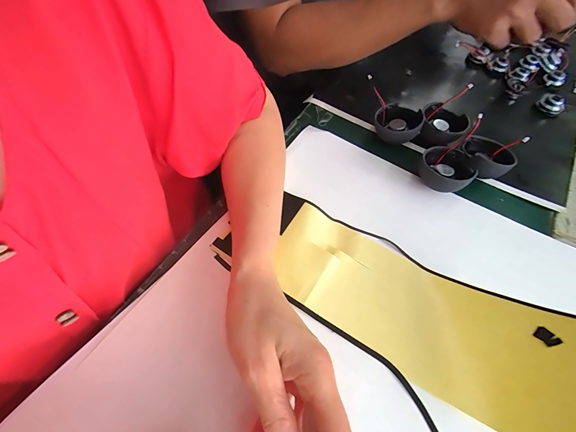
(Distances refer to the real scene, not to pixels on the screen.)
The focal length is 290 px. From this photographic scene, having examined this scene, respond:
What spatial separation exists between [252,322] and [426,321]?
0.569ft

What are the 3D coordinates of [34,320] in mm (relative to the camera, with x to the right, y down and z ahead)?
(-191, 79, 219)

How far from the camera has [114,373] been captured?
258mm

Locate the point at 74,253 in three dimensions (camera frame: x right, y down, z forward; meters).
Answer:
(-0.156, 0.028, 0.214)

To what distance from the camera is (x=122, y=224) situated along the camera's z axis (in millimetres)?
238

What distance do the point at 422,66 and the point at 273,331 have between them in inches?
23.98

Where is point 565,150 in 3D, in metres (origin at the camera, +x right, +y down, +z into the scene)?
(0.397, -0.093, 0.418)

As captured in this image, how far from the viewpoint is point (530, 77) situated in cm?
50.3

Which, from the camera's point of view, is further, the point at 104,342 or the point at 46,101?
the point at 104,342

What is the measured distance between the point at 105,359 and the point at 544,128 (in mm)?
657

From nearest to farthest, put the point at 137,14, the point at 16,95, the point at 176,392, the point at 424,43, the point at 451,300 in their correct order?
the point at 16,95
the point at 137,14
the point at 176,392
the point at 451,300
the point at 424,43

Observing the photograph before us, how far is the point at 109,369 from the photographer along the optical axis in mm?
260

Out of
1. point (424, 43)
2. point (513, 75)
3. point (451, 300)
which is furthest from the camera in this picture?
point (424, 43)

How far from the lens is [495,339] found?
0.833ft

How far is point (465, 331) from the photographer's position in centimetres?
26.4

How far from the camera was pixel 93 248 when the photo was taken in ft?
0.737

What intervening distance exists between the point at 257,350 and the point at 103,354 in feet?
0.550

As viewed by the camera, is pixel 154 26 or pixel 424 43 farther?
pixel 424 43

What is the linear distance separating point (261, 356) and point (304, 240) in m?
0.142

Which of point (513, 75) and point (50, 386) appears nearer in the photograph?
point (50, 386)

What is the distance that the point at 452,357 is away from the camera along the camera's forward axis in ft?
0.843

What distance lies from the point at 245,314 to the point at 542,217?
37.6 centimetres

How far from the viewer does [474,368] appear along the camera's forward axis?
249 mm
